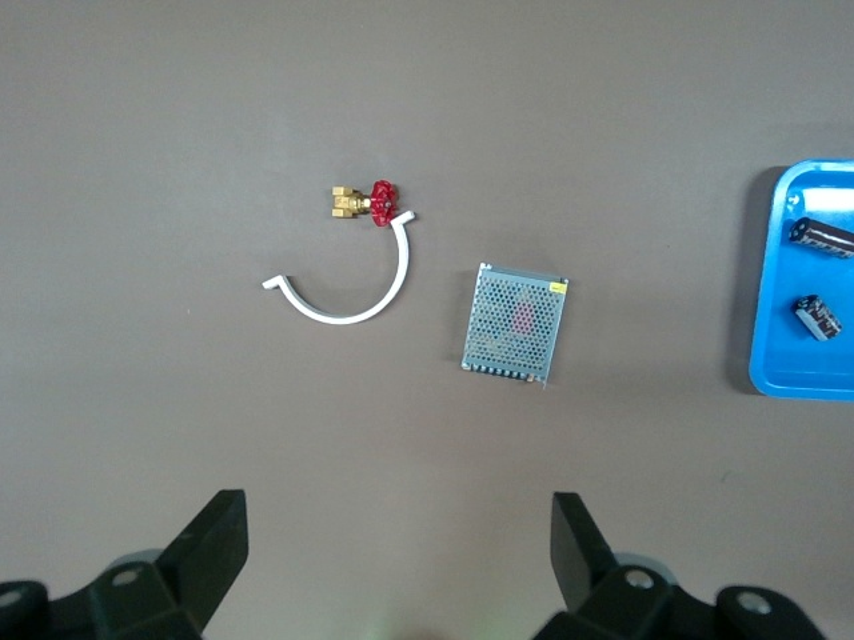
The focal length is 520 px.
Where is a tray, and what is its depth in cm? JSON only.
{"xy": [793, 366], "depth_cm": 60.7}
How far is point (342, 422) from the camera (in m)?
0.663
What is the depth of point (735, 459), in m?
0.633
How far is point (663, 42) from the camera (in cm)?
56.3
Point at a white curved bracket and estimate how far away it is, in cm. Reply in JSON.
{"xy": [280, 280], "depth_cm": 62.6}
